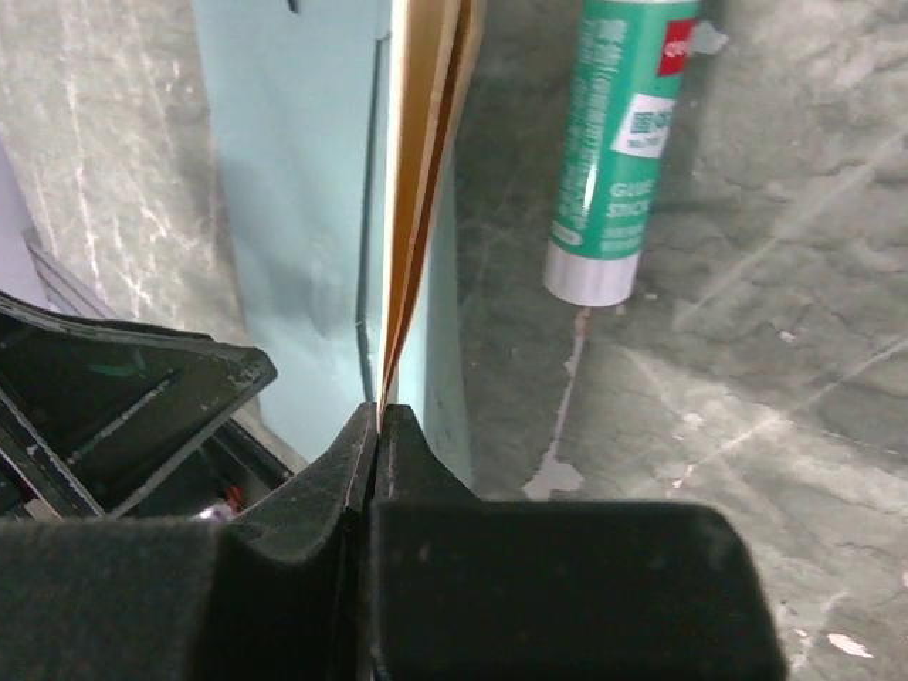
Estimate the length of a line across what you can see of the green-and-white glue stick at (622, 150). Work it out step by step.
True size ≈ 1.8 cm
Edges: (566, 141), (660, 156)
Apparent size = √((660 - 566)² + (156 - 141)²) = 95 px
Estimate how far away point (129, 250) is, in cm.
38.1
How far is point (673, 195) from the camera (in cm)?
12.8
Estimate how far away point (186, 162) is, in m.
0.276
